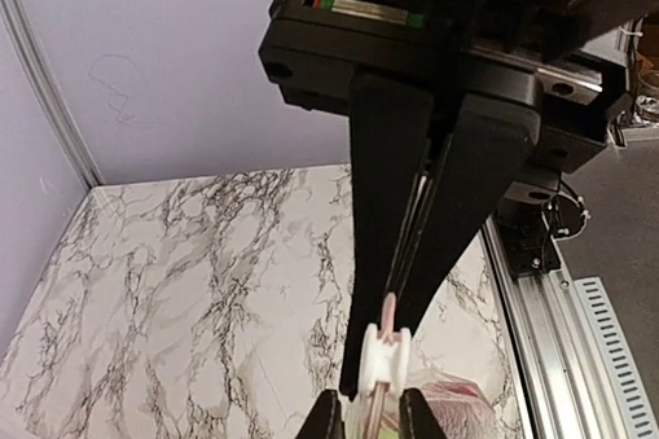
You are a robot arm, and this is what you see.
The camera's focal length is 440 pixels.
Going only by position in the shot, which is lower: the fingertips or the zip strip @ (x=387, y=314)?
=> the fingertips
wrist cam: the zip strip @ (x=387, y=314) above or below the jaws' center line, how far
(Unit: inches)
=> 0.7 inches up
